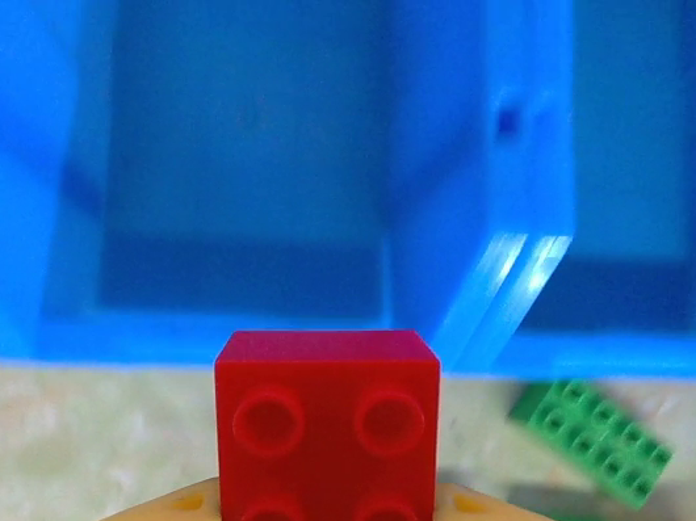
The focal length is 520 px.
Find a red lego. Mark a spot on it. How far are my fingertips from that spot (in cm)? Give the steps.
Where the fingertips would meet: at (326, 475), depth ≈ 9.5 cm
Red lego: at (327, 414), depth ≈ 7.4 cm
Forward = object depth − fingertip depth = 7.4 − 9.5 = -2.1 cm
Right of the fingertips ≈ 0.0 cm
Down from the fingertips ≈ -1.6 cm
Total distance = √(forward² + right² + down²) = √((-2.1)² + 0.0² + (-1.6)²) = 2.6 cm
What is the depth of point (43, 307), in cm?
17.2
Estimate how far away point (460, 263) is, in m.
0.145
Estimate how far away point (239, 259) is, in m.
0.229
